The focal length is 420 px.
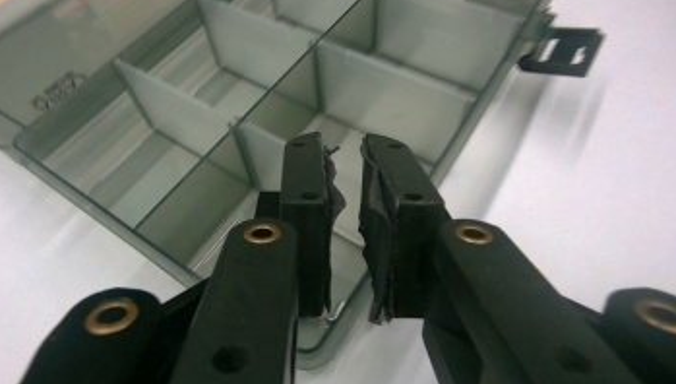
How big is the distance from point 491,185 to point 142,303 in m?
0.15

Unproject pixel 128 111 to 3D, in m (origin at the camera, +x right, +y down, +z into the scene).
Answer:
(-0.102, -0.039, 0.198)

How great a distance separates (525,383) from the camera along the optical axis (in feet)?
0.16

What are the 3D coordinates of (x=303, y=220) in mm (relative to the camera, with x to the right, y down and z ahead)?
(-7, 5, 81)

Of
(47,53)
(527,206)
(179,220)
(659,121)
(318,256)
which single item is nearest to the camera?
(318,256)

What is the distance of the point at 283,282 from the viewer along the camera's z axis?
6.3 cm

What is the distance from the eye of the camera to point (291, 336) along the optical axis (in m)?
0.06

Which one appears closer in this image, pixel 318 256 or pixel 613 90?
pixel 318 256

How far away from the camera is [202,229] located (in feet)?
0.51

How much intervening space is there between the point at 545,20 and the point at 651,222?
0.09m

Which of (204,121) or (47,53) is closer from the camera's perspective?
(204,121)

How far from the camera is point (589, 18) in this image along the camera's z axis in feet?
0.75

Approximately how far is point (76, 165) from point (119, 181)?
24 mm

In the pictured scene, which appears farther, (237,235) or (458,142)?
(458,142)

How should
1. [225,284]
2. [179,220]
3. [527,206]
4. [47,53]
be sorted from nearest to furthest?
[225,284]
[179,220]
[527,206]
[47,53]

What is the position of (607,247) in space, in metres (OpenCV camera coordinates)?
(0.098, 0.020, 0.159)

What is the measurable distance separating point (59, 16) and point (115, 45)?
53mm

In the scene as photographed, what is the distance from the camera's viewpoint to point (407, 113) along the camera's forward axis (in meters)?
0.17

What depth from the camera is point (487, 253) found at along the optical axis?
0.07 metres

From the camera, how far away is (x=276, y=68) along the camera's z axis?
0.622 ft

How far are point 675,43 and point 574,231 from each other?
130 mm

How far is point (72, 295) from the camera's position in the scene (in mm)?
152

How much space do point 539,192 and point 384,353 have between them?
3.52 inches
